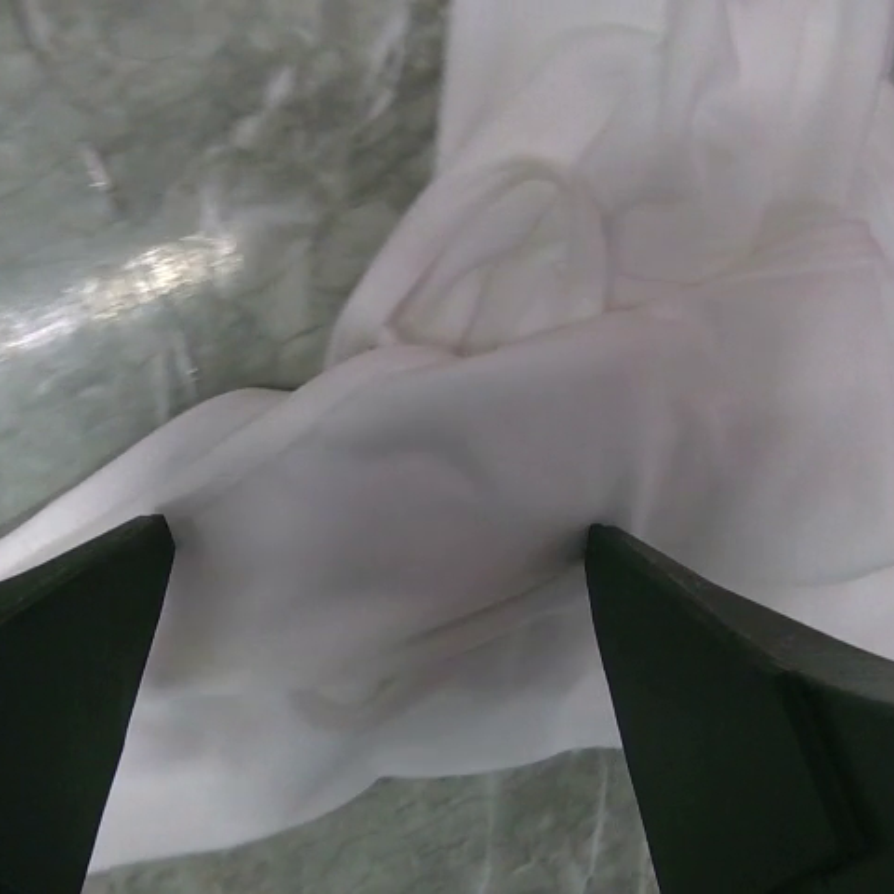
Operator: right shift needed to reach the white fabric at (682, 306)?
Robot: Yes
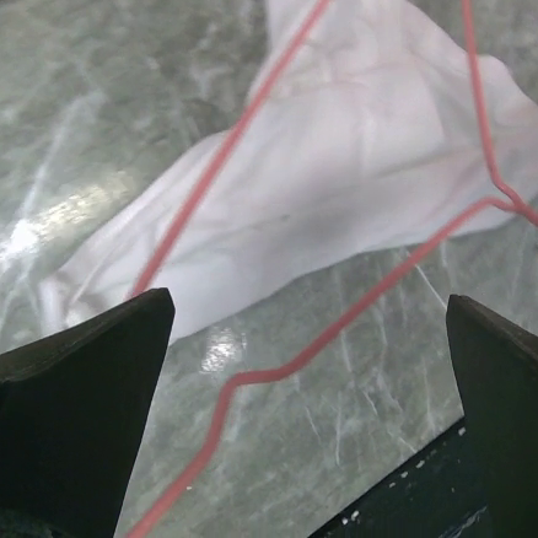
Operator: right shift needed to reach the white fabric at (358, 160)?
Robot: Yes
